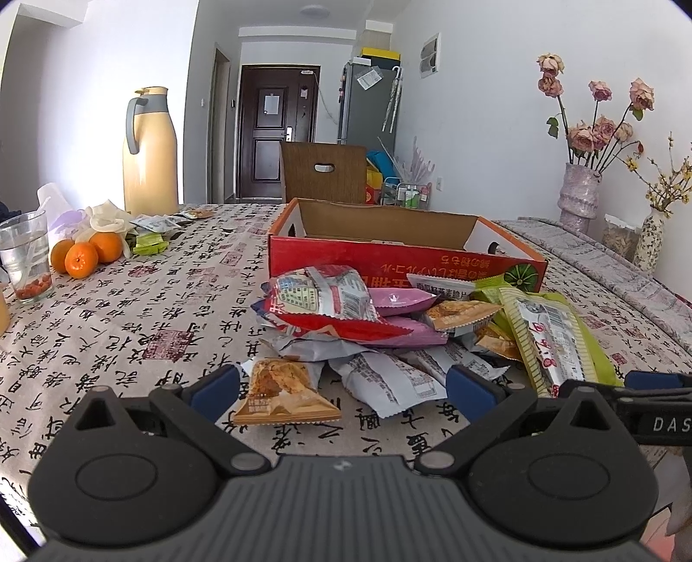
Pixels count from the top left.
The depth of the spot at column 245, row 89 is 399.9 centimeters.
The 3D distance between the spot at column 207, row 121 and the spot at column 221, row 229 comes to 318.1 centimeters.
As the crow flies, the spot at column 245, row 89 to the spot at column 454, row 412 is 509.9 centimeters.
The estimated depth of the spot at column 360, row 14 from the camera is 291.5 centimeters.
